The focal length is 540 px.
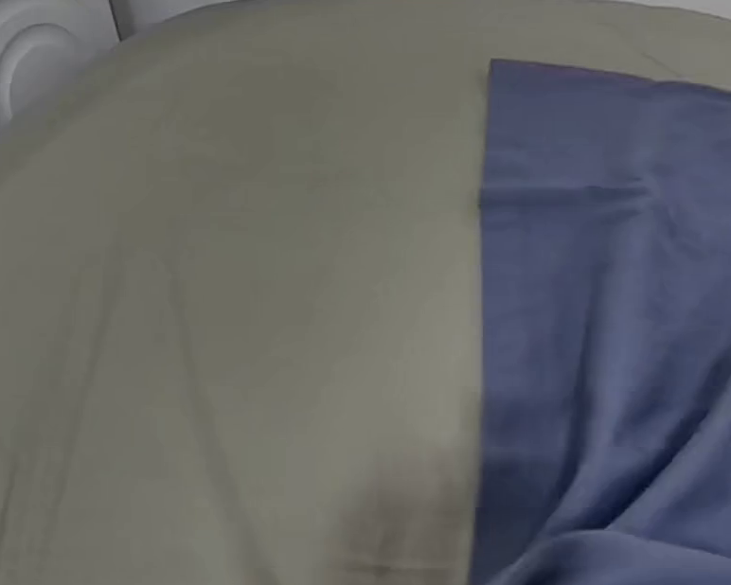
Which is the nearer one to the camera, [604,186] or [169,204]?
[604,186]

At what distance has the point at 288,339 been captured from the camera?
0.205 metres

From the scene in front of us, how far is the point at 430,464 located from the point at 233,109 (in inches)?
14.54

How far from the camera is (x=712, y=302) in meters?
0.188

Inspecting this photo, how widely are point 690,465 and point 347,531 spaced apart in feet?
0.341

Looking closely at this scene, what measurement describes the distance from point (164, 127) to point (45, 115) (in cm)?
31.8

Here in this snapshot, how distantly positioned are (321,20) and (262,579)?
0.723 m

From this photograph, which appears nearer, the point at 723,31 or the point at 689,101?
the point at 689,101

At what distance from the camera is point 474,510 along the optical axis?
138 mm

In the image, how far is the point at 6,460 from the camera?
0.187 m

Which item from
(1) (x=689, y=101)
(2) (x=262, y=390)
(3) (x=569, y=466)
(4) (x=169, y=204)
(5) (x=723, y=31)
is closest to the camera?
(3) (x=569, y=466)

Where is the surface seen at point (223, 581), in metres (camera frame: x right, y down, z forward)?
(-0.043, 0.078, 0.133)

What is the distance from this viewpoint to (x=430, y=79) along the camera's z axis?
1.381ft

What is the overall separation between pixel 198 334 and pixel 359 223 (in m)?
0.091

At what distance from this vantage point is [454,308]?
8.00 inches

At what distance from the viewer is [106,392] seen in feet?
0.665

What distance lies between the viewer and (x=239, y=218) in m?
0.284

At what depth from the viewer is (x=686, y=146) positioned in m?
0.300

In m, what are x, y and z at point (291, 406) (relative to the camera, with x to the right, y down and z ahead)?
(-0.026, 0.037, 0.179)

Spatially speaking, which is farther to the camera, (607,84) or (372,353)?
(607,84)

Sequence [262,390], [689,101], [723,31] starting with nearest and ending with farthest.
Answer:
[262,390] < [689,101] < [723,31]

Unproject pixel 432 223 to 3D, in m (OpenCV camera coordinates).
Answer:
(0.030, -0.032, 0.250)

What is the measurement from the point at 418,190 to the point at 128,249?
0.517 ft
